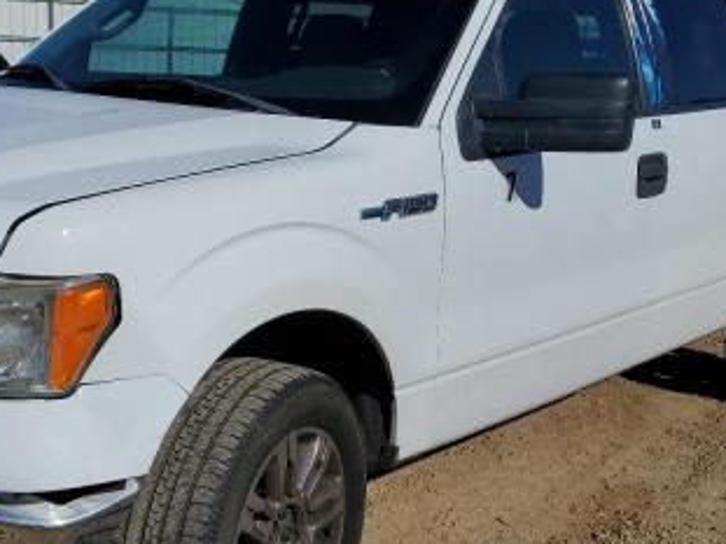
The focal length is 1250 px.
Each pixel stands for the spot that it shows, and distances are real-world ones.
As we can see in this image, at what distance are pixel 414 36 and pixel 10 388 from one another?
177 centimetres

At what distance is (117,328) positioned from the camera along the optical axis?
256 cm

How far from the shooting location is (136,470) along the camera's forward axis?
2.60 m

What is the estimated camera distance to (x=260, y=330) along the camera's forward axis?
3.10 meters

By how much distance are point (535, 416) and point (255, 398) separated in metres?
3.04

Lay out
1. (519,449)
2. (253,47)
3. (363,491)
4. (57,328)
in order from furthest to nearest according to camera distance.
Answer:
(519,449), (253,47), (363,491), (57,328)

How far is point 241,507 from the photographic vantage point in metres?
2.81

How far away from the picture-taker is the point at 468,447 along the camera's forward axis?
5229 millimetres

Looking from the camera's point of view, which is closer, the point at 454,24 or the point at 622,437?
the point at 454,24

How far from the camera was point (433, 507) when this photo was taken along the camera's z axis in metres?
4.56

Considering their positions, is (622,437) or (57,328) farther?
(622,437)

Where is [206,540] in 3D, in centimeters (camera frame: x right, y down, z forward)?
(-34, 59, 270)

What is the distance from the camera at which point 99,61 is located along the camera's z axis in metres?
4.14

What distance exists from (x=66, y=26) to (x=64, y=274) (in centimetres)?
229

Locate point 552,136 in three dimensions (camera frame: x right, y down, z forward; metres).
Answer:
(0.51, -0.37, 3.47)

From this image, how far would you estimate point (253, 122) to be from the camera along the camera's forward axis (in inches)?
134

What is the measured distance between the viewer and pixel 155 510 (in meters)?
2.69

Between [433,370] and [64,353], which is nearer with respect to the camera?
[64,353]

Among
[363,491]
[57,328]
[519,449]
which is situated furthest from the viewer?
[519,449]

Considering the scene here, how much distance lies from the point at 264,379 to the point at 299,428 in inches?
6.5

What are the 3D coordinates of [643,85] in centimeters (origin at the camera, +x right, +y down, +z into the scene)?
(96, -64, 446)

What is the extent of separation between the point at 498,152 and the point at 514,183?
0.17 metres

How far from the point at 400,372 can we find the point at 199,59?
4.32 ft
